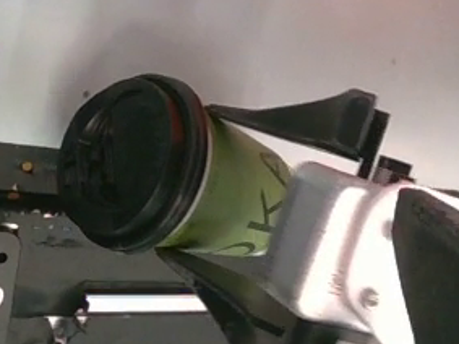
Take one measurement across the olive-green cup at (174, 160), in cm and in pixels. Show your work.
True span ≈ 7.8 cm
Opposite edges: (171, 248), (178, 82)
Span in the image = √((178 − 171)² + (248 − 82)²) = 166 px
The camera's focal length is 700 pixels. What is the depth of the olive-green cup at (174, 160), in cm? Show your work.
Distance = focal length × true span / span in the image = 700 × 7.8 / 166 = 32.9 cm
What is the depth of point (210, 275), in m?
0.319
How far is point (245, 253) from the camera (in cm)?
37.5
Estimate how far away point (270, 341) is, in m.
0.257
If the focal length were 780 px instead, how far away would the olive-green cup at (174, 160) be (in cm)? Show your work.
Distance = focal length × true span / span in the image = 780 × 7.8 / 166 = 36.7 cm
